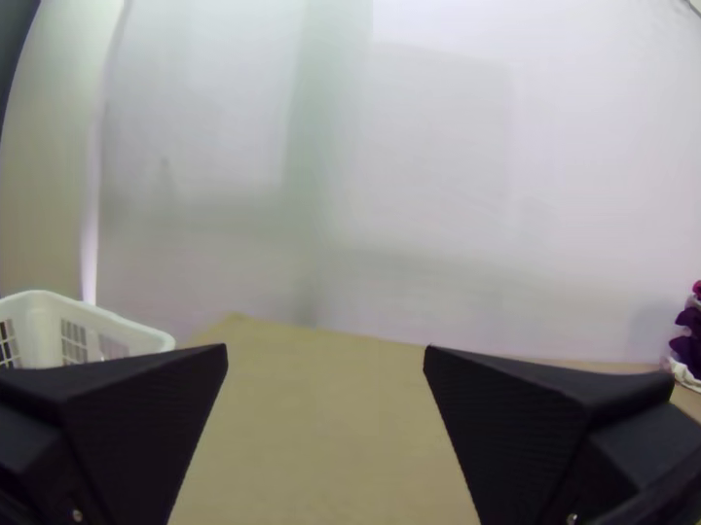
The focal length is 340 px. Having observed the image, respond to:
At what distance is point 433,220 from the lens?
0.615 meters

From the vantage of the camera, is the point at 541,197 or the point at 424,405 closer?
the point at 424,405

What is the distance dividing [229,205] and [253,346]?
295mm

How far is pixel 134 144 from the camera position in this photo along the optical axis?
58.7cm

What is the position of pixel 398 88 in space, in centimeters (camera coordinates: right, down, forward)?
(9.6, -32.7, 57.0)

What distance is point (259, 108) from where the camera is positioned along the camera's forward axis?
0.579 metres

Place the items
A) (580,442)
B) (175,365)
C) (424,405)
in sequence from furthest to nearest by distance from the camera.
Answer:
1. (424,405)
2. (175,365)
3. (580,442)

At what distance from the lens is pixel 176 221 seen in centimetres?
61.8

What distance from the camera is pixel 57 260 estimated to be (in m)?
0.639

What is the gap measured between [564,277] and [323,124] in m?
0.579

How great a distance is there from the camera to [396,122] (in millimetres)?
584

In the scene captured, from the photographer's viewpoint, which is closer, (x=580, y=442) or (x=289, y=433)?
(x=580, y=442)

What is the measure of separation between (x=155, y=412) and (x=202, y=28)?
76.7 cm

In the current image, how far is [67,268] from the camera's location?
0.641 meters

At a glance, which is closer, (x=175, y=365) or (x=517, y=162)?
(x=175, y=365)

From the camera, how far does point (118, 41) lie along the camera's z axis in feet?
1.748

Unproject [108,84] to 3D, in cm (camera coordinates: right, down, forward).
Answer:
(-56.0, -43.1, 55.6)

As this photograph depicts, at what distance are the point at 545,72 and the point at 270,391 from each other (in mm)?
770

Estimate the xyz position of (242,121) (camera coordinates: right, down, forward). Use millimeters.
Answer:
(-203, -275, 583)

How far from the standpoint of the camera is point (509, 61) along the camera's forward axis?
1.774 feet

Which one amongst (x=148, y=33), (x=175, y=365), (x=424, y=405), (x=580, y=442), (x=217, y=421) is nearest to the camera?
(x=580, y=442)

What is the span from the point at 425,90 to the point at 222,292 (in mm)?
566

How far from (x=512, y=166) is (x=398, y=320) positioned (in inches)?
14.91
